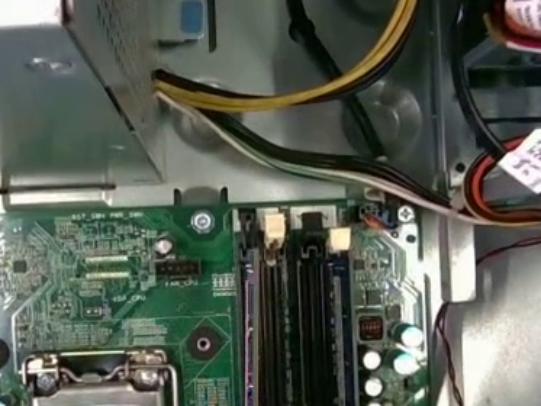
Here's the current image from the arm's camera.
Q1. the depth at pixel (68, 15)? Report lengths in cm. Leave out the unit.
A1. 6

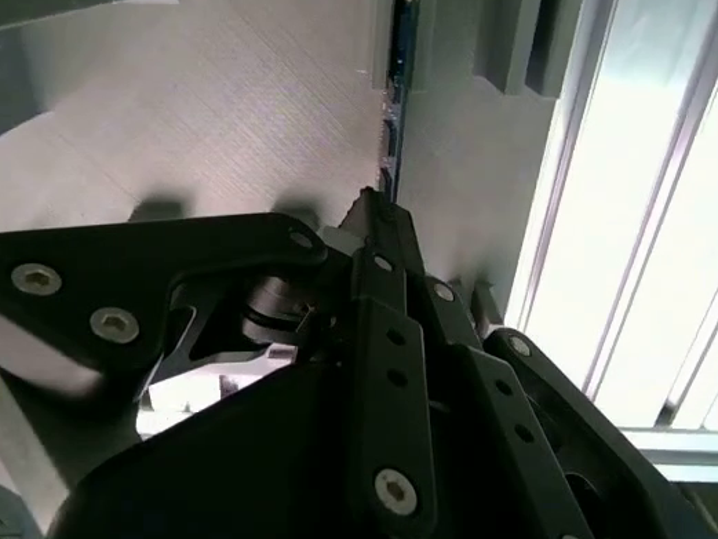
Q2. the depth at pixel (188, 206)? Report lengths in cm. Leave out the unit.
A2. 18

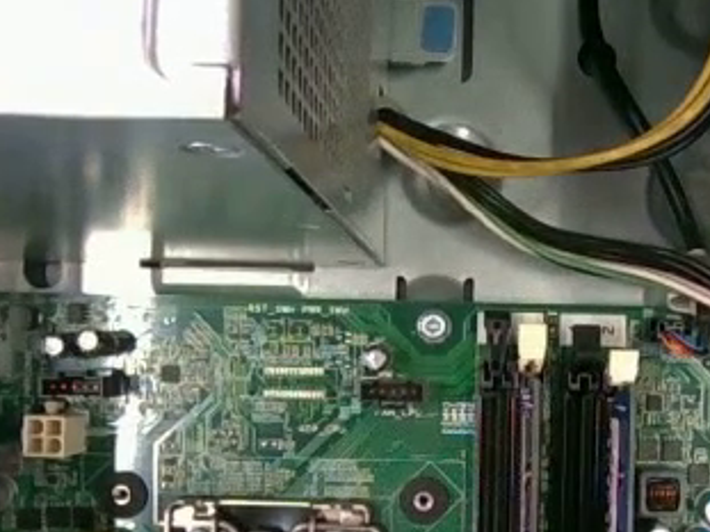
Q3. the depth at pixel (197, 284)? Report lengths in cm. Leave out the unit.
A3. 24

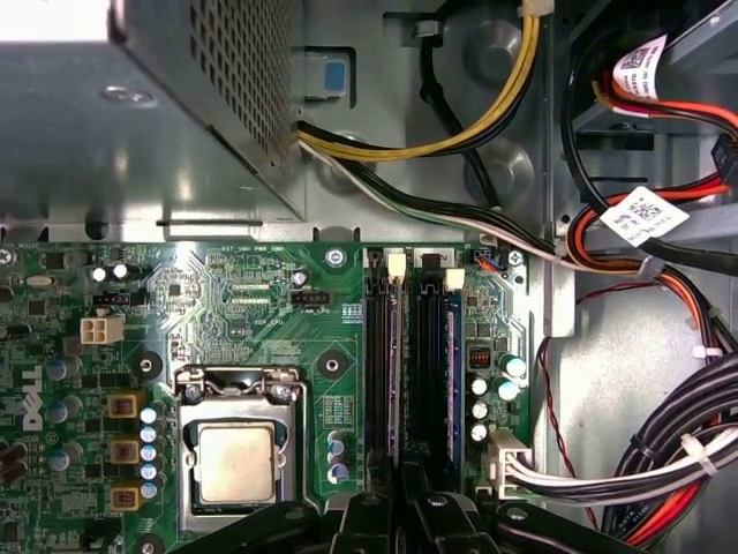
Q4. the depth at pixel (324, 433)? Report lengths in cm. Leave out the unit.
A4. 19

